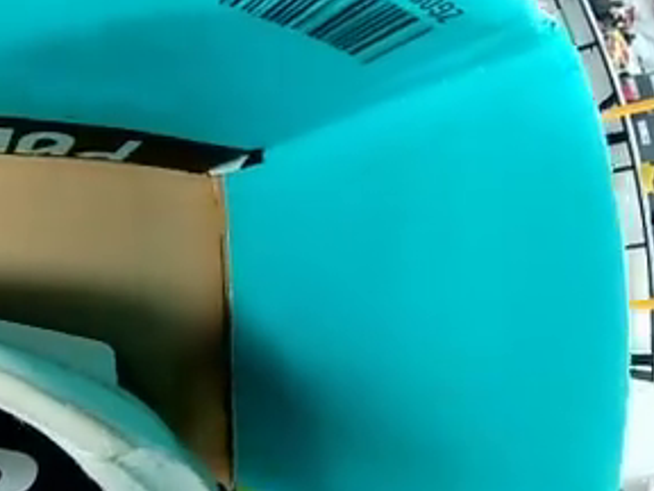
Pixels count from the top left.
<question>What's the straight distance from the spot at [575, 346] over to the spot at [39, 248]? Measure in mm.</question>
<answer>161</answer>
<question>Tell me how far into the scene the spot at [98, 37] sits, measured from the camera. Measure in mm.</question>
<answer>85</answer>
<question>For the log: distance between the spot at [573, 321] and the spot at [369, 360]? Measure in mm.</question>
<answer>61</answer>
